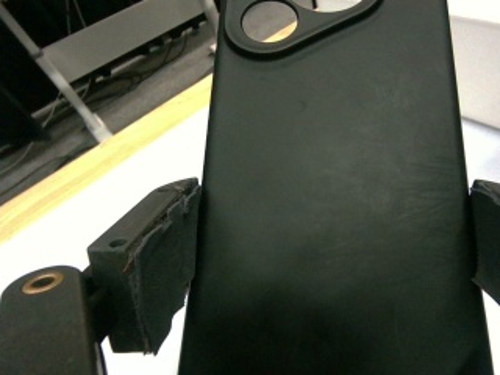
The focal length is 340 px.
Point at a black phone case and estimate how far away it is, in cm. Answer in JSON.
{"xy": [335, 292], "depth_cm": 8.0}
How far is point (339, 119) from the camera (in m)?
0.09
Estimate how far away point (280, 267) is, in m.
0.08
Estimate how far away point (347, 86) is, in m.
0.09
